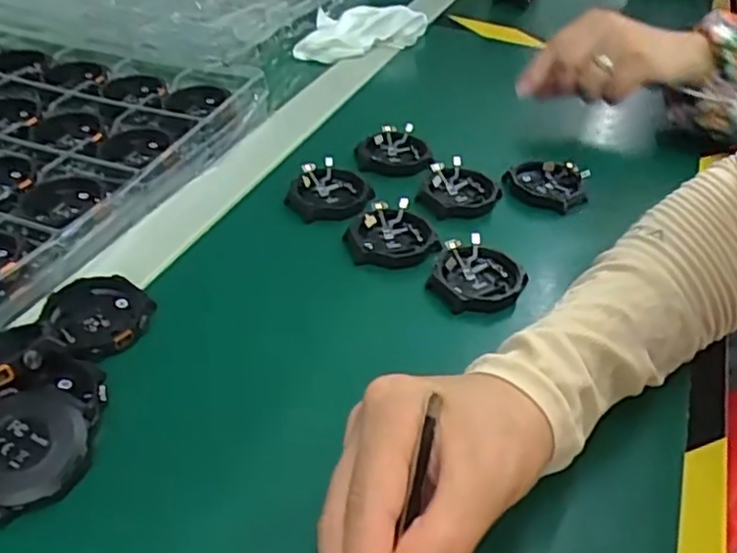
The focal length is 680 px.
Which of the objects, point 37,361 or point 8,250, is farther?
point 8,250

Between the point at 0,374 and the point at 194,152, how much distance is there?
8.40 inches

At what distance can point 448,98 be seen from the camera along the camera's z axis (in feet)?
2.220

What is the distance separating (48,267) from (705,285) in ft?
1.095

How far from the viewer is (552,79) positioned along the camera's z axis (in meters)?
0.512

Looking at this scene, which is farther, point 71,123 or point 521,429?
point 71,123

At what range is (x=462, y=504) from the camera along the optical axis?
0.218 meters

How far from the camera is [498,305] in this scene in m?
0.372

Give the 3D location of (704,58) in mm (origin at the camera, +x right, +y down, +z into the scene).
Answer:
(250, -162, 504)

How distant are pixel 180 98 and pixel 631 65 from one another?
1.077 ft

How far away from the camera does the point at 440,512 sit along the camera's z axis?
0.705 feet

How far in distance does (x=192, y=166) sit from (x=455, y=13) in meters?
0.403

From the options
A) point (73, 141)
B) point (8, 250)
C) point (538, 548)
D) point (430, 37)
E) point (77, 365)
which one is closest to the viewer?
point (538, 548)

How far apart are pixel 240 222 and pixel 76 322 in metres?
0.118

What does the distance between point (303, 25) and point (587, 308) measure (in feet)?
1.530

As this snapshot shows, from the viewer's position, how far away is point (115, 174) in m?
0.423

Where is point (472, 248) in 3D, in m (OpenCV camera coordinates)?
(0.062, -0.017, 0.401)

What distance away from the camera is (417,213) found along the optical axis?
1.421 feet

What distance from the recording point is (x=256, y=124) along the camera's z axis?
0.504 metres

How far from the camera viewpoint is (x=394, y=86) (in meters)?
0.634

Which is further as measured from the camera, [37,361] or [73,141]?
[73,141]

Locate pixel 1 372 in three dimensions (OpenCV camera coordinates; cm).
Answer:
(-15.4, 4.0, 28.4)

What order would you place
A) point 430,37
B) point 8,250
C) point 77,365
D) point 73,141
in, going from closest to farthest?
point 77,365, point 8,250, point 73,141, point 430,37
